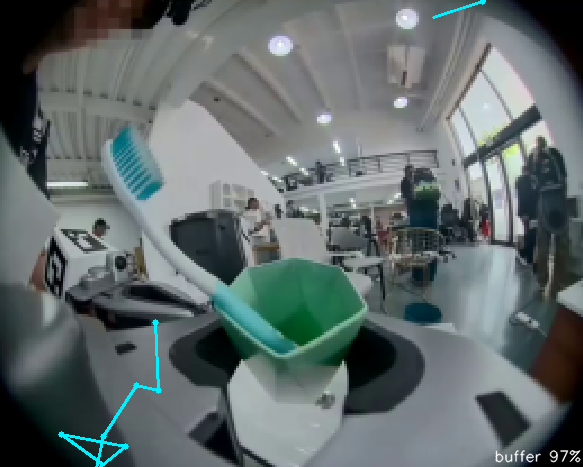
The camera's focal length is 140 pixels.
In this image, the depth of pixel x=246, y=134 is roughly 5.26 metres.
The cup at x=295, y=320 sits 0.11 metres from the camera.
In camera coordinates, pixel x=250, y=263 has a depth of 1.44 metres.
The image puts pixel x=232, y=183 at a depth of 2.61 metres.
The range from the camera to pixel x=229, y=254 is 1.20 metres.
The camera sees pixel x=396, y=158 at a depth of 4.43 metres.
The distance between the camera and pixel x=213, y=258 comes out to 1.07 metres.
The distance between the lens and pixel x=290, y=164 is 6.18 metres.
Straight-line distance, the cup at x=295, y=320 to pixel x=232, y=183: 2.95 metres.
